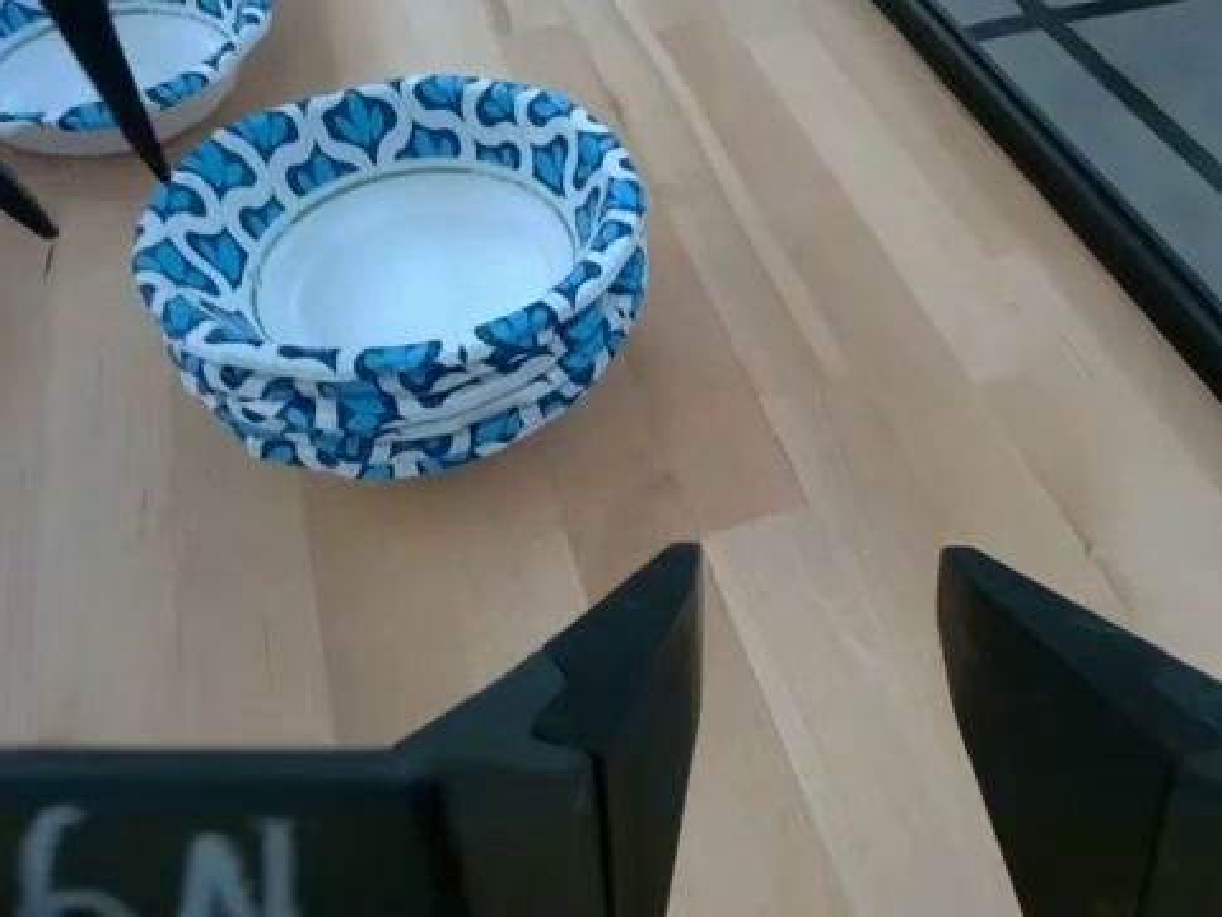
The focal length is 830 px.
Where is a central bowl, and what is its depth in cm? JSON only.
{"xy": [388, 227], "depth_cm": 34.9}
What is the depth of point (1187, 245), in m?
1.682
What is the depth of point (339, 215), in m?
0.343
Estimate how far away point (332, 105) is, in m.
0.326
